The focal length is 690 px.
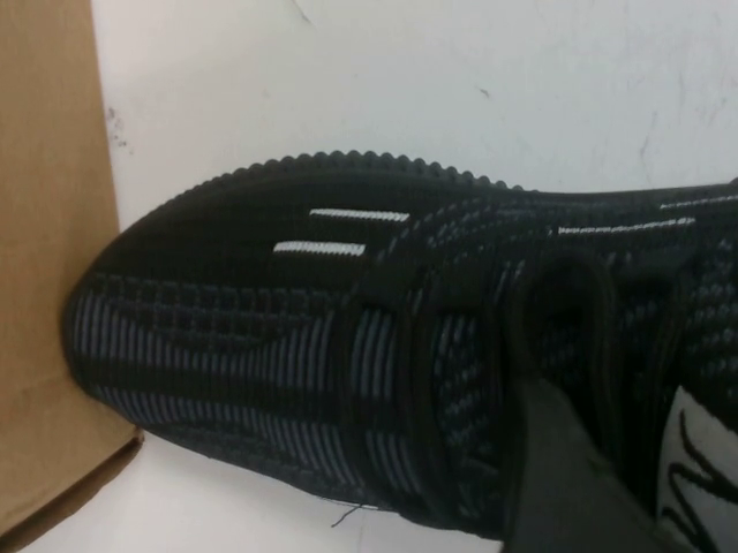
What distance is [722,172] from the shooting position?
0.625 ft

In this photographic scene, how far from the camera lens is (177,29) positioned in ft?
0.71

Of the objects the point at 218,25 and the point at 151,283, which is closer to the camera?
the point at 151,283

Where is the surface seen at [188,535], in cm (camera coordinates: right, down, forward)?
(-6.5, 9.2, 25.8)

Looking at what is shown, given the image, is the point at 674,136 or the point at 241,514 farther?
the point at 241,514

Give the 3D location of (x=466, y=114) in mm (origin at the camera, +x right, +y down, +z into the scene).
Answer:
(29, -50, 202)

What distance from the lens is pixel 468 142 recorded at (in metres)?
0.20

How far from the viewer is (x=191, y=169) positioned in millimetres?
223

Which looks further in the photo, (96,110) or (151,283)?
(96,110)

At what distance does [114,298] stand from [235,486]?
0.339 feet

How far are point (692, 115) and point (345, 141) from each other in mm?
97

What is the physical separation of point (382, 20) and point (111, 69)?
0.09m

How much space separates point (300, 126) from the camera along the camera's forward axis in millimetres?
213

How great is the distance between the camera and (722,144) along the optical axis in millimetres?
189

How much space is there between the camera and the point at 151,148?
22.5 cm

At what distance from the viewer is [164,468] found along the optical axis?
254 mm

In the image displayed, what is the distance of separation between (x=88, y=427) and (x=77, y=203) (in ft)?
0.21
